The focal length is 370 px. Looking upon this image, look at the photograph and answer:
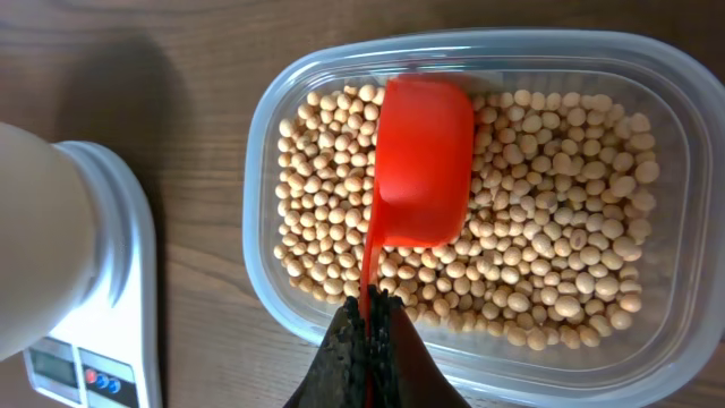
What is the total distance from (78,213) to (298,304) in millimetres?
171

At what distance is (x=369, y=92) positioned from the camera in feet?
0.491

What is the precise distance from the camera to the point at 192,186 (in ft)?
0.869

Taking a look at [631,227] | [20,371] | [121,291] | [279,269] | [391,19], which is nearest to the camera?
[631,227]

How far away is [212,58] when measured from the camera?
25.3 cm

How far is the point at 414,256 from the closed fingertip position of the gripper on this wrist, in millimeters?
63

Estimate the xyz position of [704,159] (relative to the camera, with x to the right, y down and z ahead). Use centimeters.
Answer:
(9.8, -1.2, 10.3)

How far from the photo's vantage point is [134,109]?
0.931ft

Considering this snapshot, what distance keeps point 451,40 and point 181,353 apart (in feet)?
0.921

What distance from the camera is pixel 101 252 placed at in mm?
243

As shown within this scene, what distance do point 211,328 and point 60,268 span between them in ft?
0.326

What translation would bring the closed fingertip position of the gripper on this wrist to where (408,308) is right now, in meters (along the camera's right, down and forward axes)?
(0.020, 0.008, 0.052)

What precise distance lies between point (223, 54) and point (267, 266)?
166mm

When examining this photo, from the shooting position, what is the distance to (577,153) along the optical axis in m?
0.135

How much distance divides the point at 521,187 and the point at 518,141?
0.018m

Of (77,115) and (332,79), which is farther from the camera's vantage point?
(77,115)

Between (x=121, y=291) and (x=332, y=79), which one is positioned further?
(x=121, y=291)

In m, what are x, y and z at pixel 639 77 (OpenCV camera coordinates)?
(0.085, -0.038, 0.110)

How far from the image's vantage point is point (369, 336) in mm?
82

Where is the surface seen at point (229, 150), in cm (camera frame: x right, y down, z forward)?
(-8.8, -3.5, 25.0)

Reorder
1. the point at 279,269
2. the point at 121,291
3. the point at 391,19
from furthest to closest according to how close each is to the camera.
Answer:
the point at 121,291 → the point at 391,19 → the point at 279,269

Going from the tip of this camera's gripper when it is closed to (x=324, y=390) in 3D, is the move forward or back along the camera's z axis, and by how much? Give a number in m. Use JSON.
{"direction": "back", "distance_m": 0.033}

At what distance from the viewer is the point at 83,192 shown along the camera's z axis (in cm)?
23.7

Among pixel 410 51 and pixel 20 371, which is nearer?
pixel 410 51

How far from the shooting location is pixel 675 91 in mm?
104

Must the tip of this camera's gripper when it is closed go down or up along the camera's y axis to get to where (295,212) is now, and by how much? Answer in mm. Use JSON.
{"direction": "up", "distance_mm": 30}

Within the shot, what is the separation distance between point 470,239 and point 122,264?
0.236 m
